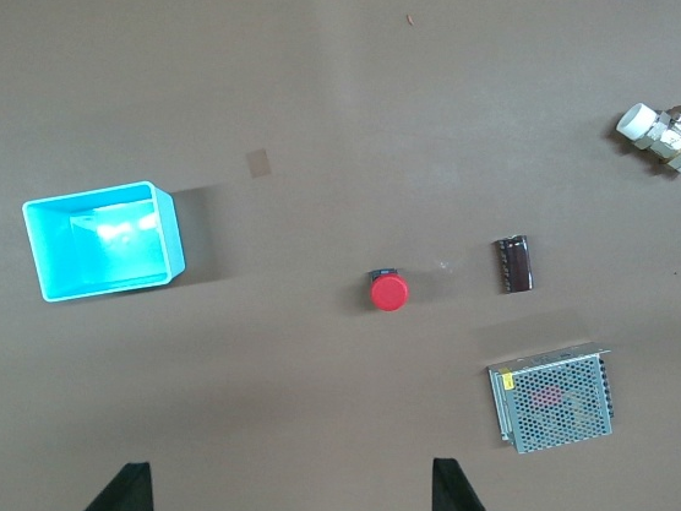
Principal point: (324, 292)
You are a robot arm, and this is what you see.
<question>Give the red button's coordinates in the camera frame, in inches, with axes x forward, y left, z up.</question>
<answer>(19.3, -2.6, 0.0)</answer>
